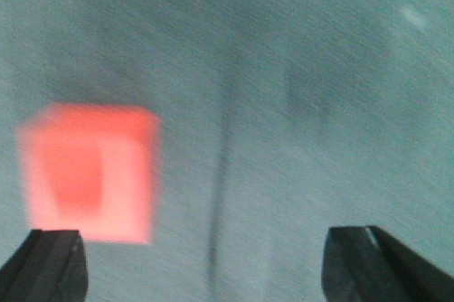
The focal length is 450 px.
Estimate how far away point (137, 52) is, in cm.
15.4
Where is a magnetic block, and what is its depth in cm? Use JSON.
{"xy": [89, 157], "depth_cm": 15.6}
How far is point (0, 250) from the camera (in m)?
0.18
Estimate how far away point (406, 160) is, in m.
0.16
